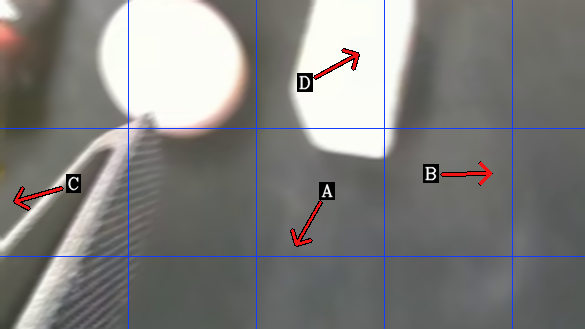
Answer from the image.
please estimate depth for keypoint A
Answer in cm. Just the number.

29.1

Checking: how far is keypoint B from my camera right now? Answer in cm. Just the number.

28.7

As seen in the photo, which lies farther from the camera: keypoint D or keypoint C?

keypoint C

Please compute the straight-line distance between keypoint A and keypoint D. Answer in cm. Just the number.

9.2

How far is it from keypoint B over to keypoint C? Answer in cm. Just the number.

24.0

